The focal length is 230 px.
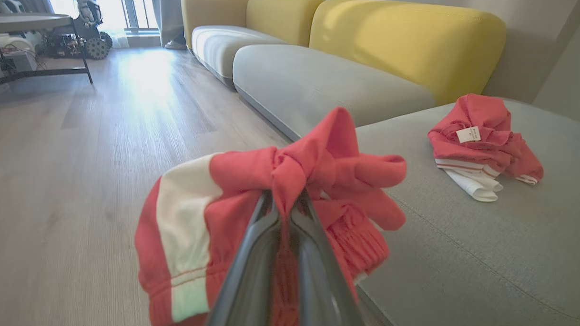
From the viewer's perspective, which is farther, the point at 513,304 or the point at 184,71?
the point at 184,71

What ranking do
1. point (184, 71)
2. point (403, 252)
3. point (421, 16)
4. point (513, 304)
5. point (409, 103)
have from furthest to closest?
point (184, 71)
point (421, 16)
point (409, 103)
point (403, 252)
point (513, 304)

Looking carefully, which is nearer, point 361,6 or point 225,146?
point 225,146

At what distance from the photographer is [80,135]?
108.9cm

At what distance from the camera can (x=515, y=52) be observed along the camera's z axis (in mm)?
971

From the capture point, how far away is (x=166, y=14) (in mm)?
2562

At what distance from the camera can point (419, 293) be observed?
37.2 centimetres

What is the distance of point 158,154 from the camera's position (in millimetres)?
1012

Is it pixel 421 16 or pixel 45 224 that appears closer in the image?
pixel 45 224

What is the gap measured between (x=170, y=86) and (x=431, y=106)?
170.4cm

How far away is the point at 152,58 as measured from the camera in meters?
2.404

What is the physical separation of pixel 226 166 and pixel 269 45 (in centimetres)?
154.7

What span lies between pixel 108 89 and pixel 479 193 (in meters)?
2.081

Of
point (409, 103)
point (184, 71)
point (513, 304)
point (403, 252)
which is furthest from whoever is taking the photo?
point (184, 71)

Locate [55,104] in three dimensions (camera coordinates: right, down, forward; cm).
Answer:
(-141.9, -35.3, 134.7)

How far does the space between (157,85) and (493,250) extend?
202.3 cm

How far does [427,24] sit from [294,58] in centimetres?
62.9

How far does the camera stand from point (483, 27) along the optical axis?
2.898 ft

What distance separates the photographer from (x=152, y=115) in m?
1.319

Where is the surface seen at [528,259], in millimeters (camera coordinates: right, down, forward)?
(323, 131, 300)

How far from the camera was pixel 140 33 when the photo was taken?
111.23 inches

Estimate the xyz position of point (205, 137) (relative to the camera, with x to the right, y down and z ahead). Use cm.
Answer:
(-42.3, -12.7, 115.9)

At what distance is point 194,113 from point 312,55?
76.8cm
